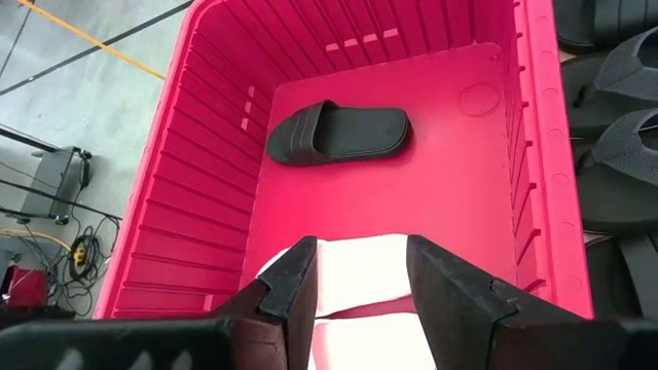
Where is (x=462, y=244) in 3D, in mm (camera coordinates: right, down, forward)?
(160, 68, 406)

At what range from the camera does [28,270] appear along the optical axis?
215.8 centimetres

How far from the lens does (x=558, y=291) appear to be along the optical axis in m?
0.191

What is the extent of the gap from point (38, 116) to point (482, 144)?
4.148 meters

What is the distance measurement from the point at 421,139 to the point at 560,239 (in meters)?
0.294

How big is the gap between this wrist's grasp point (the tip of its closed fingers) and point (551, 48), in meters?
0.222

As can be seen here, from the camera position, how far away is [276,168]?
1.862 ft

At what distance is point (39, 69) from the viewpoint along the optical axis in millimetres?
3521

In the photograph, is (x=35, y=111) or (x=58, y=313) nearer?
(x=58, y=313)

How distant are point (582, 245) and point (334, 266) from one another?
0.290 meters

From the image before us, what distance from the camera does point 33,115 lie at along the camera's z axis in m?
3.240

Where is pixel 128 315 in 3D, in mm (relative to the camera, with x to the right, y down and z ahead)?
(-227, 141, 368)

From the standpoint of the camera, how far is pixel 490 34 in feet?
1.524

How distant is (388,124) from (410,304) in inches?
9.56

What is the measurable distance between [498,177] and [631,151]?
12.8cm

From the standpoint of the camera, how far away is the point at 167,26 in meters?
2.743

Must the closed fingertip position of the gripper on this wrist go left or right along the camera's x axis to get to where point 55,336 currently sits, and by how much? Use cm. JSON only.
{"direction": "left", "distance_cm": 3.9}

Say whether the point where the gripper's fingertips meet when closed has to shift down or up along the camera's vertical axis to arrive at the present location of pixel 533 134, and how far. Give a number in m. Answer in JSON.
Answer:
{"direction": "up", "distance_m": 0.057}

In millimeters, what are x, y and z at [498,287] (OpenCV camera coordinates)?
(35, 21, 69)

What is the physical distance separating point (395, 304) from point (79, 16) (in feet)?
15.393

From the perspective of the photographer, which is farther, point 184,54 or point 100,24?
point 100,24

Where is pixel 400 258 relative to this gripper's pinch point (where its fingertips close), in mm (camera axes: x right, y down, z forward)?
(73, 66, 295)

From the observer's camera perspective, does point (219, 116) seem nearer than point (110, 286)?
No

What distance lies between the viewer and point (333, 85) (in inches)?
22.47

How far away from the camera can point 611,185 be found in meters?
0.345

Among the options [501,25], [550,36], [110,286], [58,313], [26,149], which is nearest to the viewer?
[550,36]

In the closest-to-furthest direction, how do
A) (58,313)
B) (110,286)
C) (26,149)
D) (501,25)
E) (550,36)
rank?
(550,36) → (110,286) → (501,25) → (58,313) → (26,149)
